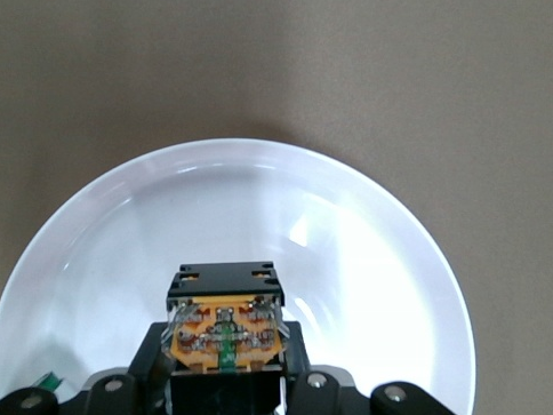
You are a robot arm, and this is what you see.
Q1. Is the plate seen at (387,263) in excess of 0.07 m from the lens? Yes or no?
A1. yes

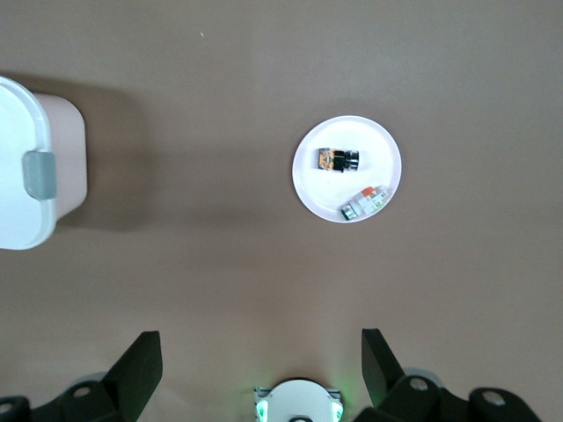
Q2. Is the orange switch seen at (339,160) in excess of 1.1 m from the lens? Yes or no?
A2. no

